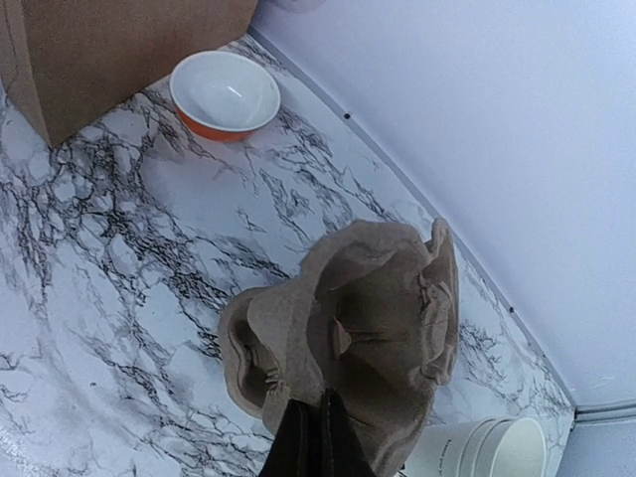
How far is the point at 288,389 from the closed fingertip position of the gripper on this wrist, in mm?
14

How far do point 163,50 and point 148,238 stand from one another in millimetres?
209

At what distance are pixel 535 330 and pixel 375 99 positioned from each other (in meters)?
0.464

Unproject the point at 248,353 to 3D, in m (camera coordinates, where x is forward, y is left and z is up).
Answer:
(0.250, 0.047, -0.090)

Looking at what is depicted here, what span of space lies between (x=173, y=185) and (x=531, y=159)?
41.0 centimetres

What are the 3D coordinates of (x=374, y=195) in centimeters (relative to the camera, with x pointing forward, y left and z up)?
(42.8, -8.2, 5.1)

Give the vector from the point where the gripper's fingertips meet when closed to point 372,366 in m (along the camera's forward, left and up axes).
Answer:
(0.050, -0.027, -0.006)

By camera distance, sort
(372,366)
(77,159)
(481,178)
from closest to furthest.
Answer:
(372,366) → (77,159) → (481,178)

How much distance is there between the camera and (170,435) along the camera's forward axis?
234mm

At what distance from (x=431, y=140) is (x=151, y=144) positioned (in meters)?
0.349

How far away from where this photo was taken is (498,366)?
1.370 feet

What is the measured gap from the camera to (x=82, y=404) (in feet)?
0.695

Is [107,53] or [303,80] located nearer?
[107,53]

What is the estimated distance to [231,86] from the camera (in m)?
0.359

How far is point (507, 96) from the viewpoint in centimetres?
33.0

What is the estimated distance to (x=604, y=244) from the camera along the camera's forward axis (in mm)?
337

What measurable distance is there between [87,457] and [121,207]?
225mm

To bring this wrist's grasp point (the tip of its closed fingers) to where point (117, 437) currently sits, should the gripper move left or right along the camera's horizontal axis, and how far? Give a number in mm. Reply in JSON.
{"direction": "left", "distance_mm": 156}

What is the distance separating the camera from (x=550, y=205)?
36.8 centimetres

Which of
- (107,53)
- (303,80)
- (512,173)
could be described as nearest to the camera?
(107,53)

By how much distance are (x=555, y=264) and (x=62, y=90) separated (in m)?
0.622

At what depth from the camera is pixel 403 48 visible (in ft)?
1.225

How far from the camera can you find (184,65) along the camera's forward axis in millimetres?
312

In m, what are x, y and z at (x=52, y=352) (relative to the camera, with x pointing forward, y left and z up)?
(0.216, 0.212, -0.096)

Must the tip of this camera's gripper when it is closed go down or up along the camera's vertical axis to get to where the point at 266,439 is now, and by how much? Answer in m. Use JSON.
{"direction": "down", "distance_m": 0.129}

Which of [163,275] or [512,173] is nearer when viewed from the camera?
[163,275]

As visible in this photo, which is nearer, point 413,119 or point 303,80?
point 413,119
